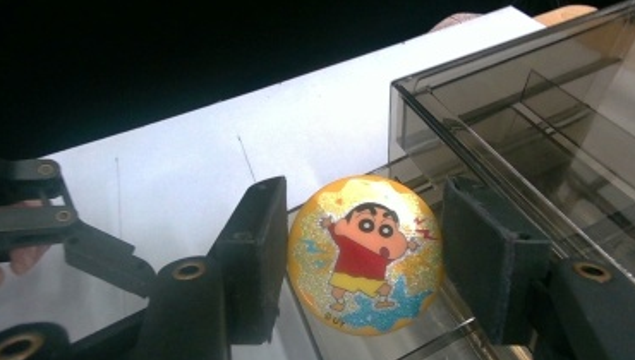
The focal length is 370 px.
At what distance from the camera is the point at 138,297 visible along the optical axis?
8.54 inches

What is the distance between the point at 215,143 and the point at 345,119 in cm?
10.4

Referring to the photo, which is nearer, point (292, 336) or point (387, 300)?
point (387, 300)

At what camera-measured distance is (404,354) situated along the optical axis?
17.7 centimetres

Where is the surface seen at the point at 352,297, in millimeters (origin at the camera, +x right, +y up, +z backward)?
(8, -26, -81)

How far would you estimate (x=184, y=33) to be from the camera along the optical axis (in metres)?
0.63

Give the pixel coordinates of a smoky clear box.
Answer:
[562,151]

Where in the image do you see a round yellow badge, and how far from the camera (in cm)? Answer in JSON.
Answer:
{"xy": [364, 254], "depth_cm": 8.2}

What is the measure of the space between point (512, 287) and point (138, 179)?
0.27 m

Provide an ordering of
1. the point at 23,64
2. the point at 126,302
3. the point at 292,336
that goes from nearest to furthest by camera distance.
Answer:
the point at 292,336, the point at 126,302, the point at 23,64

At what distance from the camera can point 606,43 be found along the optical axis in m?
0.17

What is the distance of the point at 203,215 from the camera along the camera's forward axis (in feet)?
0.82

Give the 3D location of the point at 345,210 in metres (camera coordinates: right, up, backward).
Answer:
(0.007, -0.007, -0.086)

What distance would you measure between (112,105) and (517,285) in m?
0.72

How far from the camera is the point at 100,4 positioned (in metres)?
0.56

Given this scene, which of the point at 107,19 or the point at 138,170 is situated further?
the point at 107,19

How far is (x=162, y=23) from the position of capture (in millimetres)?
608

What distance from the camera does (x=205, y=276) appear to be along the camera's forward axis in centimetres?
6.7

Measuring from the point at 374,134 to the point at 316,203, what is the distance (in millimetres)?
201
